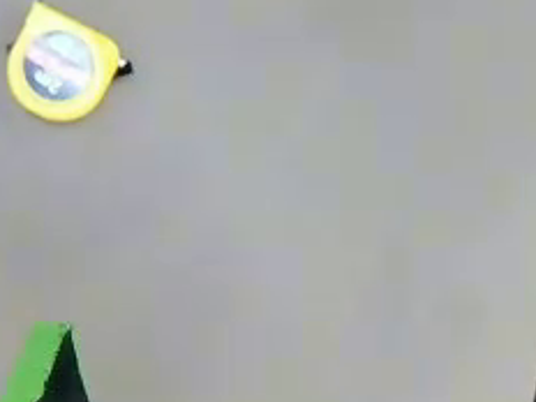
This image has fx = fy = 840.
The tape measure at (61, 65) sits 18 inches from the camera.
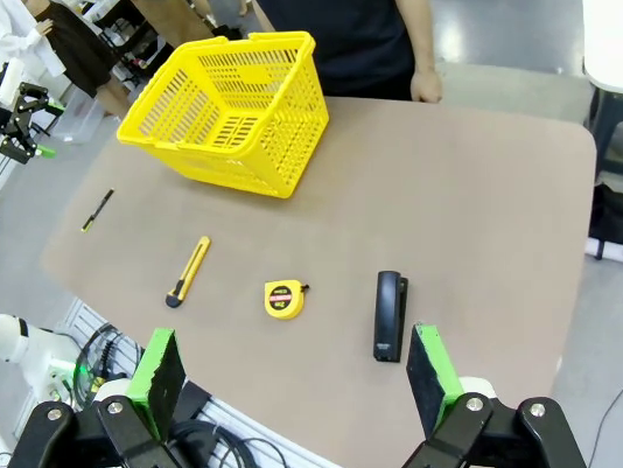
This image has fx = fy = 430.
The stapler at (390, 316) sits 20 inches from the camera.
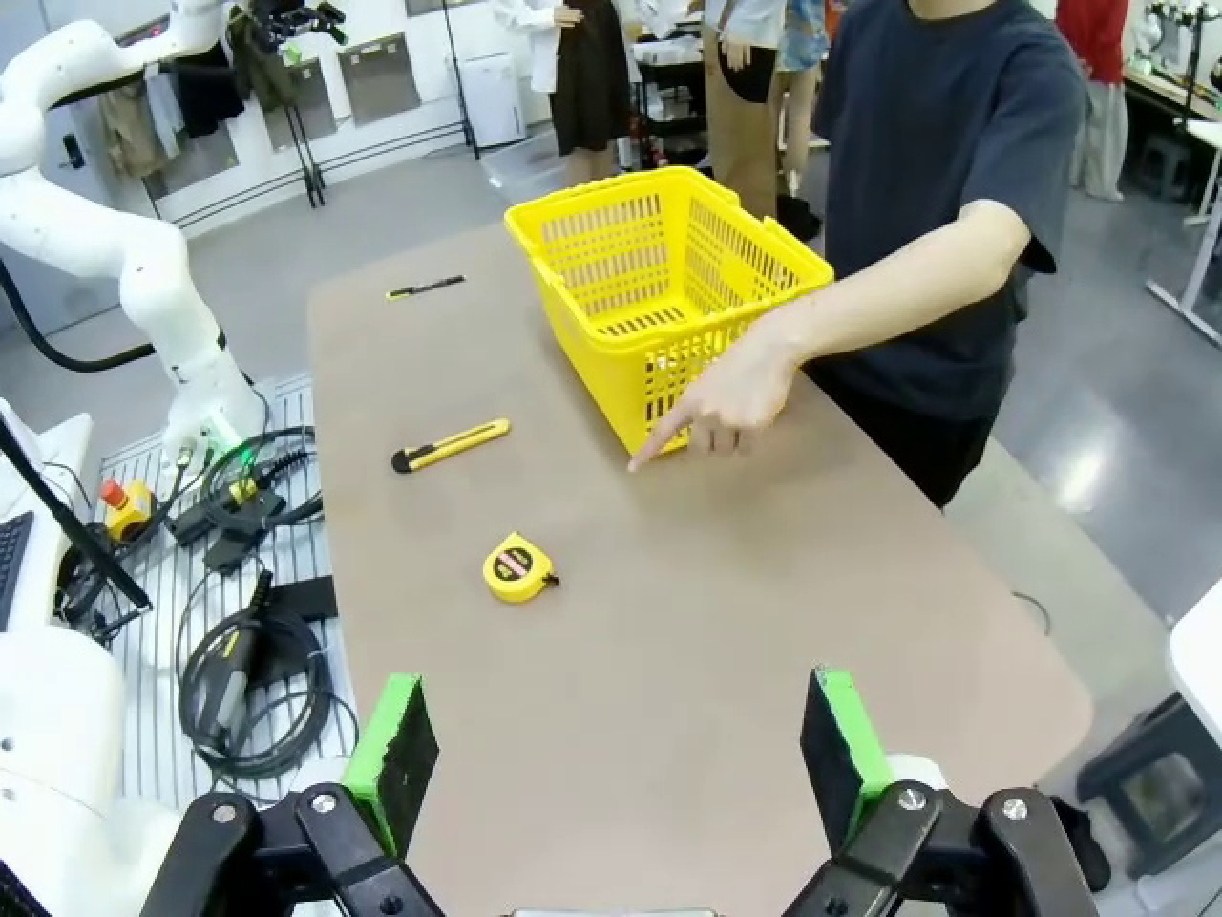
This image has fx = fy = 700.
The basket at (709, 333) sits 24 inches from the camera.
